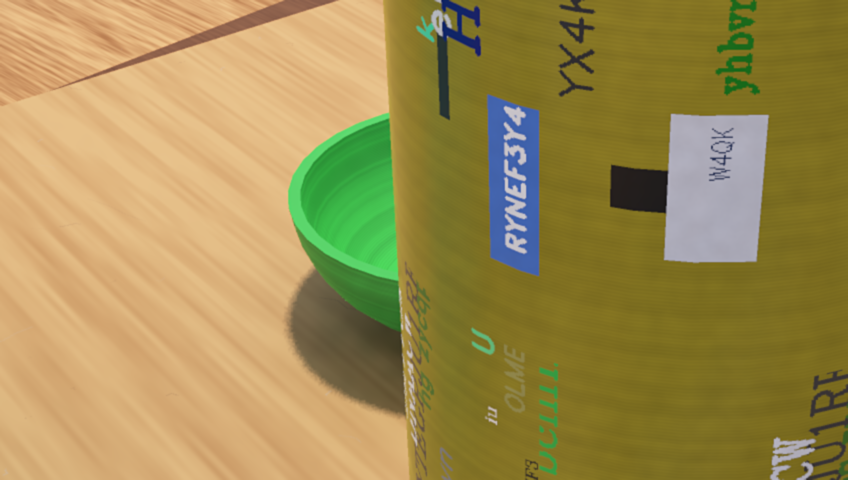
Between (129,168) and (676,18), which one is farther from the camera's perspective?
(129,168)

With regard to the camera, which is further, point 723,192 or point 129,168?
point 129,168

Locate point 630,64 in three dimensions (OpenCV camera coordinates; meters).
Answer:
(0.024, -0.020, 0.189)

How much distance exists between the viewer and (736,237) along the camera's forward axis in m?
0.199

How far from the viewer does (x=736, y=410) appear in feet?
0.698

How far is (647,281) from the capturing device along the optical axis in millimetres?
204

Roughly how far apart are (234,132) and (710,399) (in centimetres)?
29.2

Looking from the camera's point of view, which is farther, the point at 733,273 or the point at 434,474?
the point at 434,474

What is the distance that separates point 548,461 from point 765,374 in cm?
3.4

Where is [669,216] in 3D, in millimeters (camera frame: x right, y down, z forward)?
(30, -3, 198)

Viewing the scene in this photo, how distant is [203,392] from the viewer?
0.374m

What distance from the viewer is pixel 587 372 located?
0.214 m

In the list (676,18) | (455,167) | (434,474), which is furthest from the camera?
(434,474)

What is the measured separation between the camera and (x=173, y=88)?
1.674ft

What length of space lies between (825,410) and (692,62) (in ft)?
0.185

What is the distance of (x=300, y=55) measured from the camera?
20.76 inches

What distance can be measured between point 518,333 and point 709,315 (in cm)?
2.7

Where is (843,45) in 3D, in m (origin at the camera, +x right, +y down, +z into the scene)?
(0.048, -0.022, 0.186)

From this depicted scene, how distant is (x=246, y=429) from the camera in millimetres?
362

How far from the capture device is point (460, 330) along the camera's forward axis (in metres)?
0.227

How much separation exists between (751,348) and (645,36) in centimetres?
4.6

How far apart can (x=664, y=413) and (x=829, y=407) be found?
0.022 m

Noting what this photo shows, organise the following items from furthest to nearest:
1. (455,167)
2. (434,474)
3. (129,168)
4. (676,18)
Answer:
(129,168)
(434,474)
(455,167)
(676,18)
